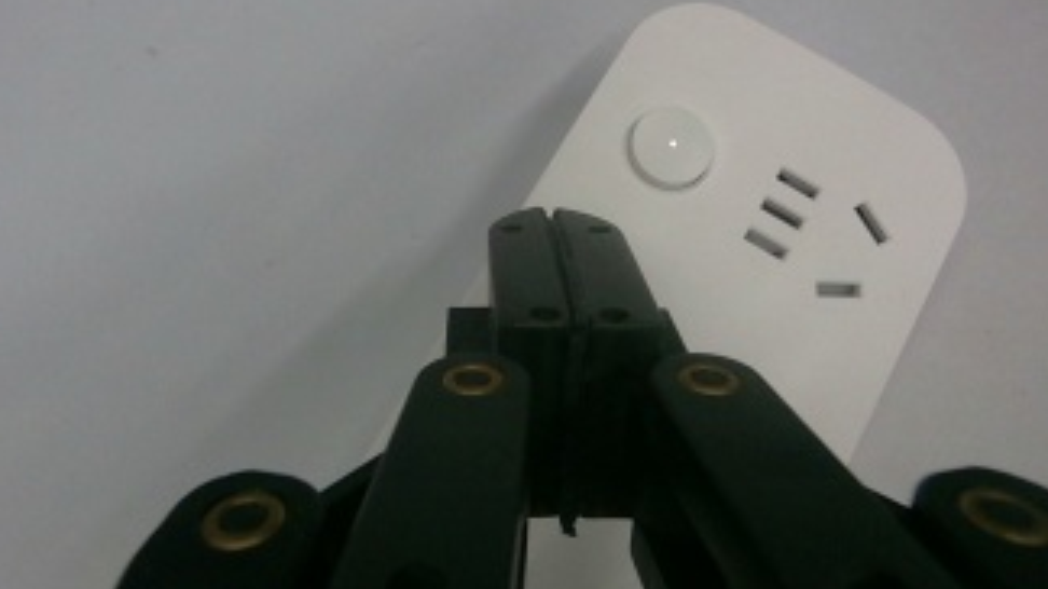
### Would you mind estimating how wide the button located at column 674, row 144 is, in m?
0.015

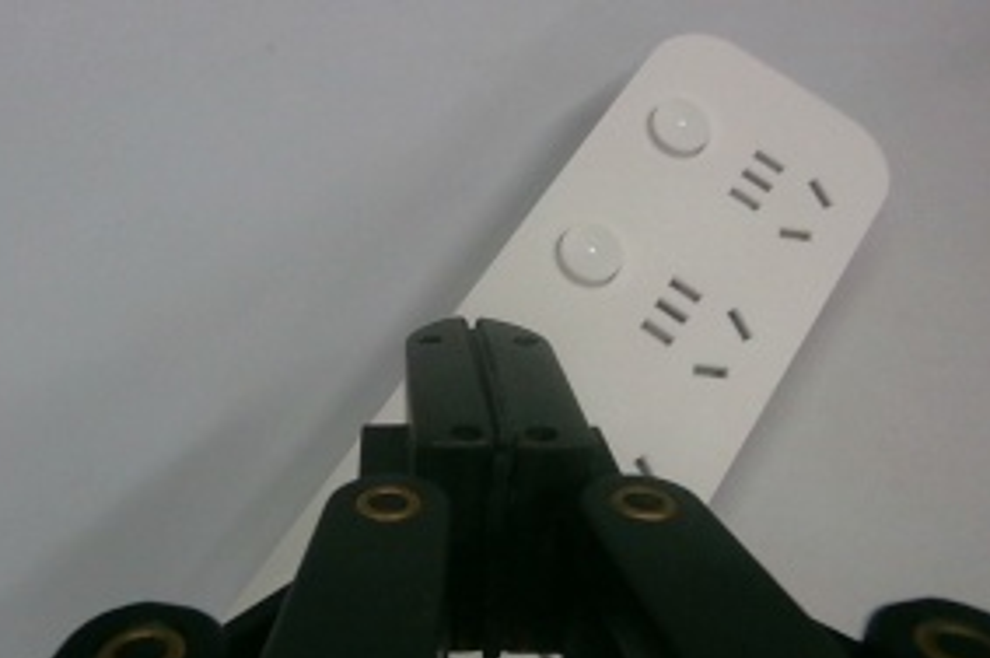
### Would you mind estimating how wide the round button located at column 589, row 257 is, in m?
0.015

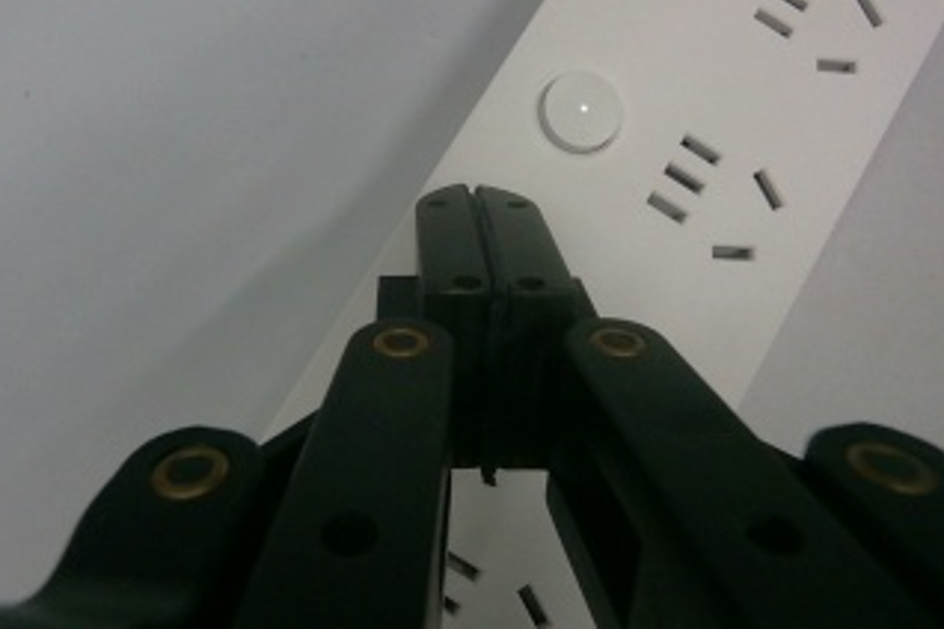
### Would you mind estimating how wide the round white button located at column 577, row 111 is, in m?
0.016

